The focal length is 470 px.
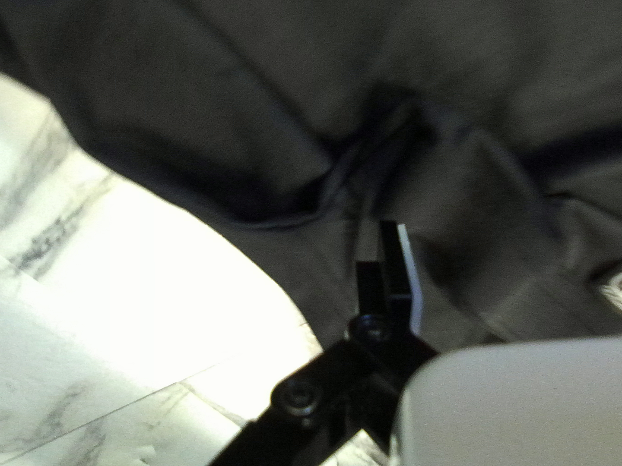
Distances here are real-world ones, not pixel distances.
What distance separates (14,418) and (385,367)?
26.5 cm

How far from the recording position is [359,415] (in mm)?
100

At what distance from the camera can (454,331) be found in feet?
0.709

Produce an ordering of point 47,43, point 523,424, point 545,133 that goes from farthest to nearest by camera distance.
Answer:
point 545,133, point 47,43, point 523,424

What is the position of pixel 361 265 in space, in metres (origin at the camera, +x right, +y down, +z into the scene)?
(0.014, 0.009, 0.132)

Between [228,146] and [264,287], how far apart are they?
74mm

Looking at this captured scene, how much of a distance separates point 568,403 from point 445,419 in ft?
0.059

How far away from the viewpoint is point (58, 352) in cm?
23.9

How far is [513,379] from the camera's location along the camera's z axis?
0.069 meters

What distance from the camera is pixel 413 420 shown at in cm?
6.8

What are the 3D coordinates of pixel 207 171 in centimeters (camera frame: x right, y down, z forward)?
(-3.8, -2.3, 17.5)

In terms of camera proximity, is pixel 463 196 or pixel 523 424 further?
pixel 463 196

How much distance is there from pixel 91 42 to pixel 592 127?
17.4cm

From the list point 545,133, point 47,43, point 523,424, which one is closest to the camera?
point 523,424

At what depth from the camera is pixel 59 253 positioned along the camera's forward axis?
204 millimetres

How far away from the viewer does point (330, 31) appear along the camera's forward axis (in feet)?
0.497

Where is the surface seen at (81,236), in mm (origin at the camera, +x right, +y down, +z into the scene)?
(-94, 1, 199)

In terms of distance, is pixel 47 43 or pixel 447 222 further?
pixel 447 222

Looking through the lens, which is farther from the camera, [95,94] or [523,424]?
[95,94]

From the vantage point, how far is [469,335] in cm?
21.9

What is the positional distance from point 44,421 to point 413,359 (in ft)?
0.861

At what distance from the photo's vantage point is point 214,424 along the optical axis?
0.917 ft
